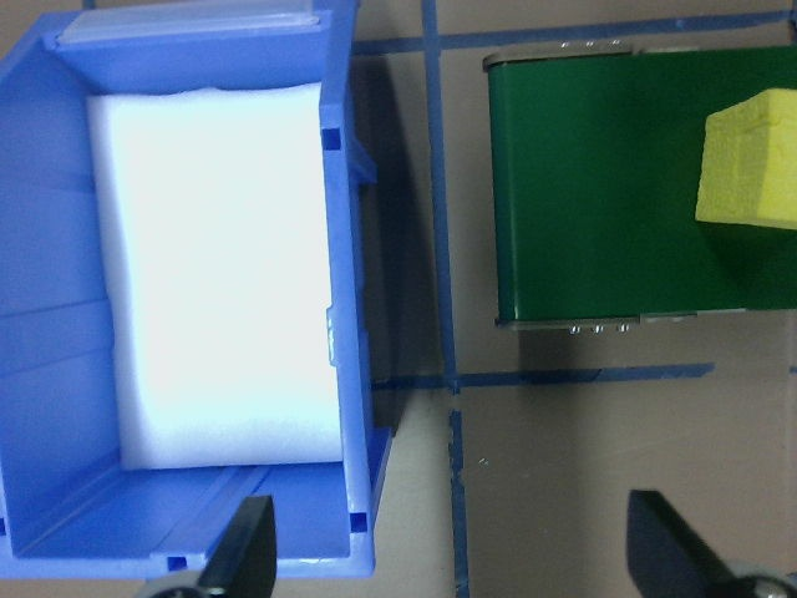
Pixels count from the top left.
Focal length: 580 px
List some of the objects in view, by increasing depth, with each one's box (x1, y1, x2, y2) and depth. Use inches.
1. yellow foam block: [695, 88, 797, 229]; 11.1 in
2. green conveyor belt: [488, 47, 797, 321]; 12.8 in
3. blue plastic bin: [0, 0, 390, 578]; 13.5 in
4. white foam sheet: [88, 83, 341, 468]; 15.0 in

